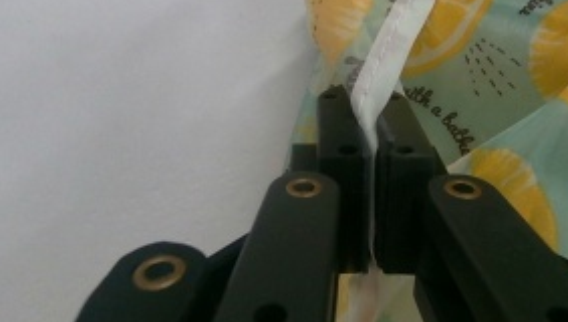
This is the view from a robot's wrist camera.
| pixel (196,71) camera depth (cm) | 17.0 |
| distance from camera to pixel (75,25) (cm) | 17.1 |
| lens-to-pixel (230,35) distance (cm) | 17.9 |
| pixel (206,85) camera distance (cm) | 16.8 |
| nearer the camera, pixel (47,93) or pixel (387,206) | pixel (387,206) |
